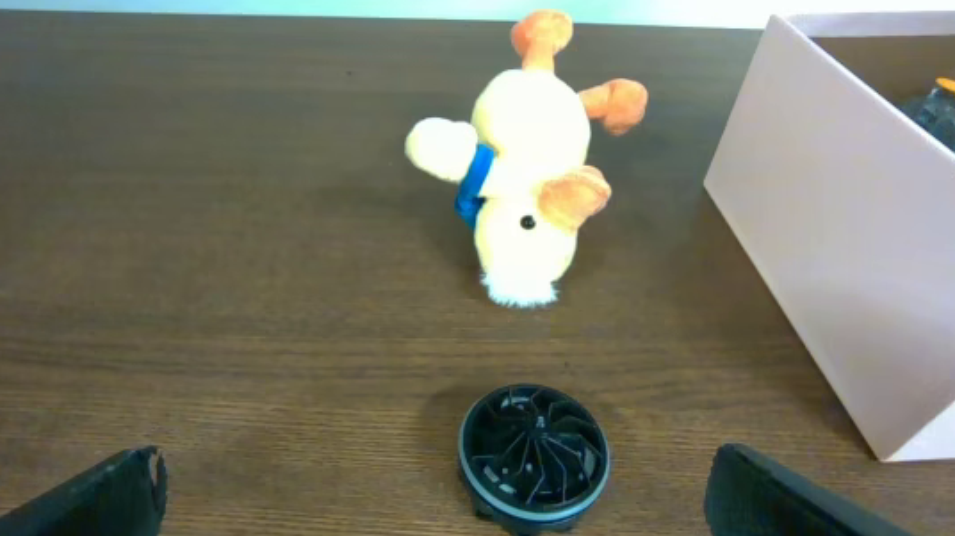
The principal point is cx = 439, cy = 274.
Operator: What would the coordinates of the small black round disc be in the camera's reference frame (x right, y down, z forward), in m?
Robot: (0.031, 0.063, 0.196)
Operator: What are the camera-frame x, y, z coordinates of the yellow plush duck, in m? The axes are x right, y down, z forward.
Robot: (0.040, -0.051, 0.270)
